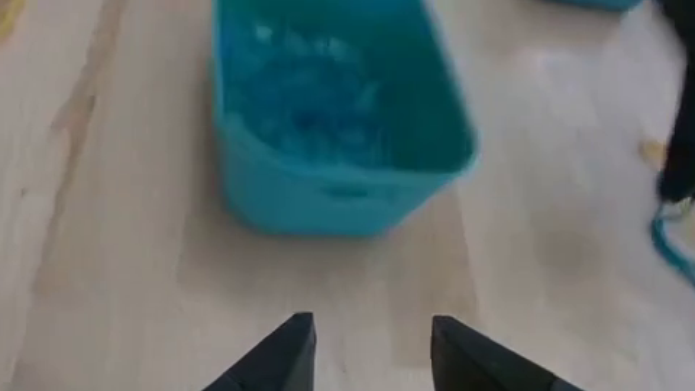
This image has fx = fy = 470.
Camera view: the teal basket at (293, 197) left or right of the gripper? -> left
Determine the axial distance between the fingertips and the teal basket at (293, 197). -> roughly 78 millimeters
